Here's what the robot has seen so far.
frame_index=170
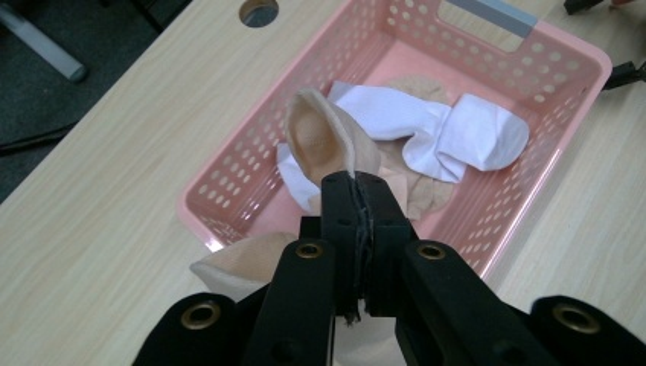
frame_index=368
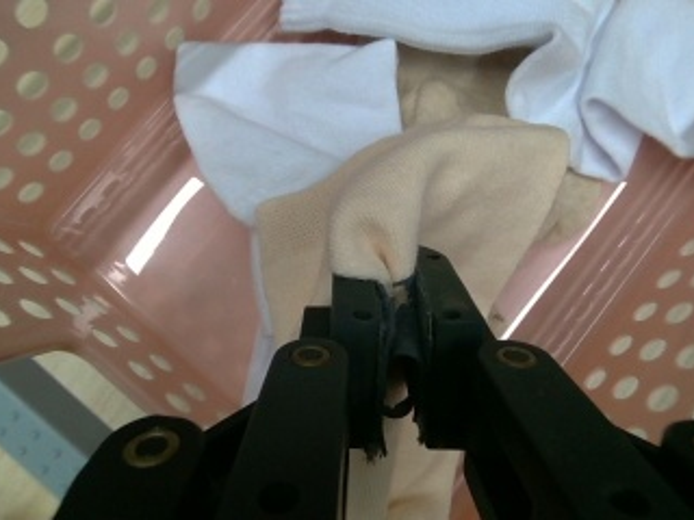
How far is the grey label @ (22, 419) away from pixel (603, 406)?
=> 6.3 in
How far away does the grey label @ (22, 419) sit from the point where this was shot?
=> 3.9 in
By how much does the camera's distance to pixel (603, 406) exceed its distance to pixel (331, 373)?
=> 3.2 in
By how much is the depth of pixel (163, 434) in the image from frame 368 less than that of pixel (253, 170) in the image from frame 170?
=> 10.1 in
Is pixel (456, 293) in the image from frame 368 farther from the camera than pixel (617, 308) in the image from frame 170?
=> no
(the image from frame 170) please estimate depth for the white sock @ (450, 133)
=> 12.3 in
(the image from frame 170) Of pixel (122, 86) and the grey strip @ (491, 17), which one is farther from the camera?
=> pixel (122, 86)
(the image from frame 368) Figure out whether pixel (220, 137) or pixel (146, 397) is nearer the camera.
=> pixel (146, 397)
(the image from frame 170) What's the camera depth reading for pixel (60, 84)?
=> 46.8 in
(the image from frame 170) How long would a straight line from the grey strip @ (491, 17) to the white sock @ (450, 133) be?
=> 4.1 in
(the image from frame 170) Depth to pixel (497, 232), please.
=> 9.2 in
